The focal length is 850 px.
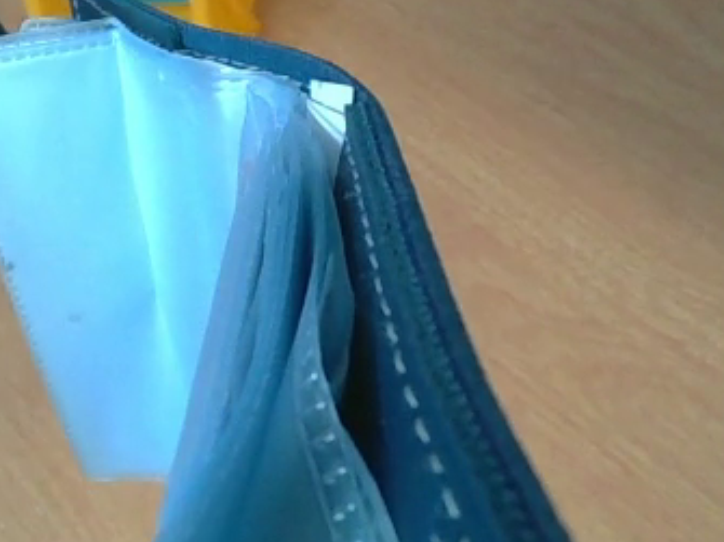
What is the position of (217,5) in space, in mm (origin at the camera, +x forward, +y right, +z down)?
(471, -80, -146)

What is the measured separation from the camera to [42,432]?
463mm

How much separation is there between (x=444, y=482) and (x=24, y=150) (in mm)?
91

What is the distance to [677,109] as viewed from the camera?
0.44 m

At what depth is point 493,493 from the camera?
6.2cm

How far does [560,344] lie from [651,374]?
4.2 centimetres

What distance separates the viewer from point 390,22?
503 millimetres

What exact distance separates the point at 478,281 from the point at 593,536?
0.431 feet

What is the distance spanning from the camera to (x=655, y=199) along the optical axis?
0.43 meters

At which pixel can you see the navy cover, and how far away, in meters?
(467, 506), 0.063 meters

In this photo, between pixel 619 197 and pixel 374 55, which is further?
pixel 374 55

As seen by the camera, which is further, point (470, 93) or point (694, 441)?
point (470, 93)

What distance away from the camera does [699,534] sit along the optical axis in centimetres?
36.8

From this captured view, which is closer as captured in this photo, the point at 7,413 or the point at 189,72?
the point at 189,72

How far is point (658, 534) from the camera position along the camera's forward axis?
1.218 ft

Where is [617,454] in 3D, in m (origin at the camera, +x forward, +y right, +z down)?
(0.387, 0.113, 0.082)

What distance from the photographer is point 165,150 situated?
12.5 cm

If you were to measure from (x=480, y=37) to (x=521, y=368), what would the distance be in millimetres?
188
